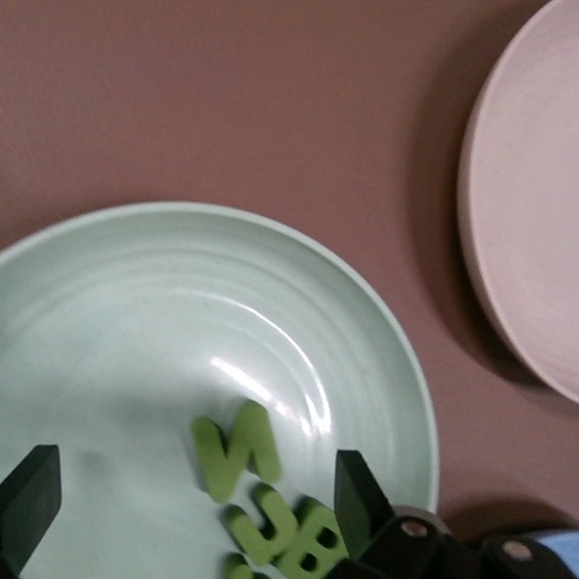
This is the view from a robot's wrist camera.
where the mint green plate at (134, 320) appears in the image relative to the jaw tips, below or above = above
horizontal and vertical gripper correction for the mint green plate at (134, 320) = 24 mm to the left, 52 mm up
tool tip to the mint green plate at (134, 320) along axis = 13 mm
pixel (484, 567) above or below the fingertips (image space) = below
